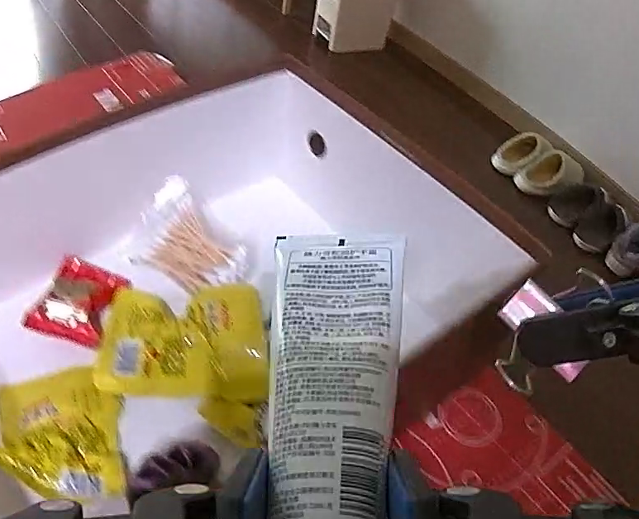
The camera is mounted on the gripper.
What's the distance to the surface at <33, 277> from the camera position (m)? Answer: The camera is 0.40m from the surface at <33, 277>.
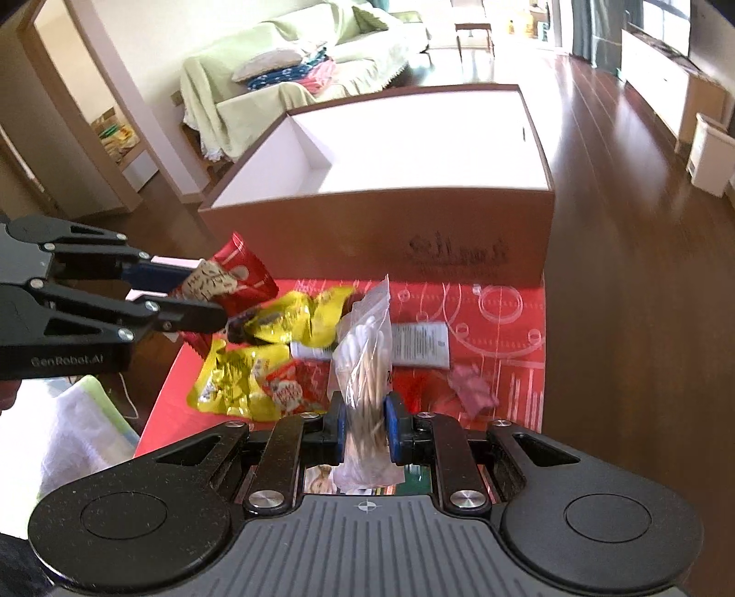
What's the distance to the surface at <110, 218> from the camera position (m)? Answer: The camera is 2.52m from the surface at <110, 218>.
